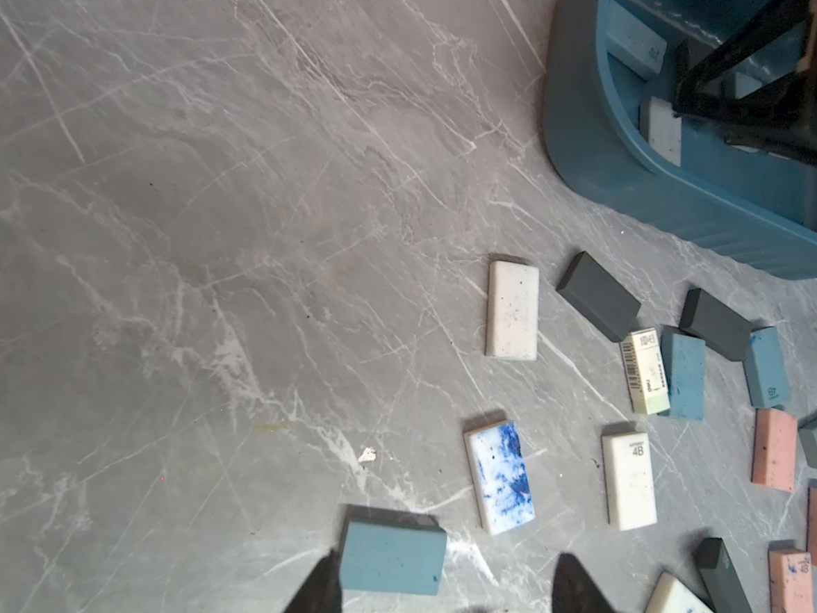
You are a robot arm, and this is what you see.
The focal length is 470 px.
Which side of the fingers is the box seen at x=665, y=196 on, and how far over?
A: left 10.2 cm
B: right 10.2 cm

B: right 10.2 cm

Would a move to the left bring the gripper in line with the light blue eraser?
A: Yes
B: No

A: Yes

As viewed from the wrist camera, by how much is the box above or below the gripper's line?
A: down 3.6 cm
B: up 3.6 cm

B: up 3.6 cm

